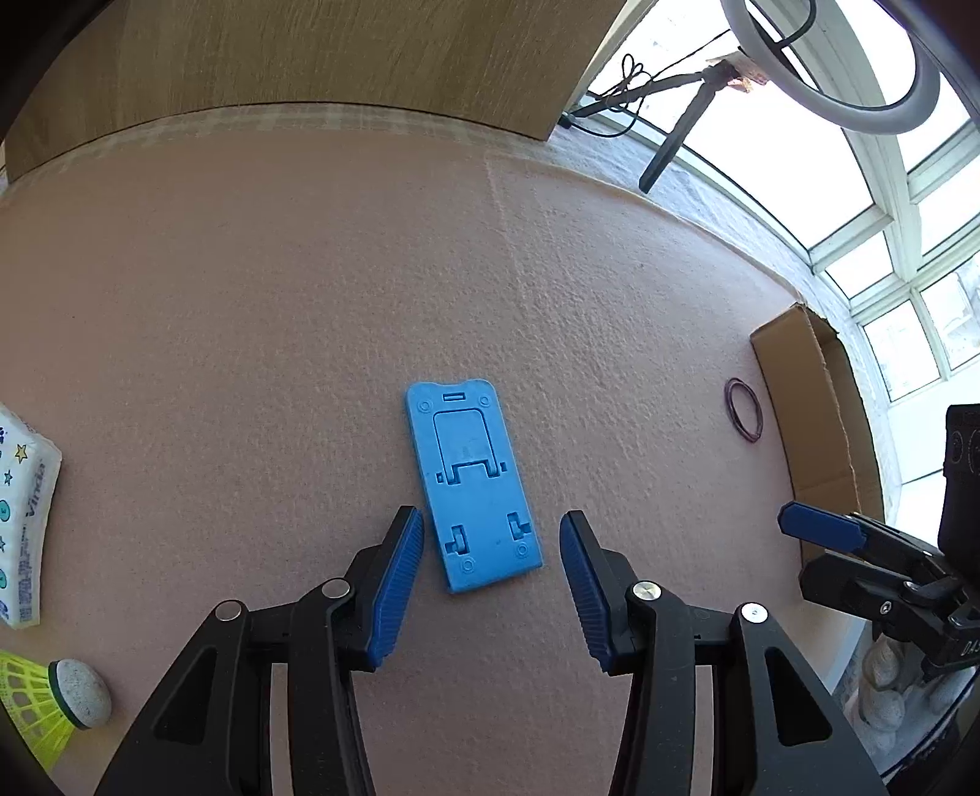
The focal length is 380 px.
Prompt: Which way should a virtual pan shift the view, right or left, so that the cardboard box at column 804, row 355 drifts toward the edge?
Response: left

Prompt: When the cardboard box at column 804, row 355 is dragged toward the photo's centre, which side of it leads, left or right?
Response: left

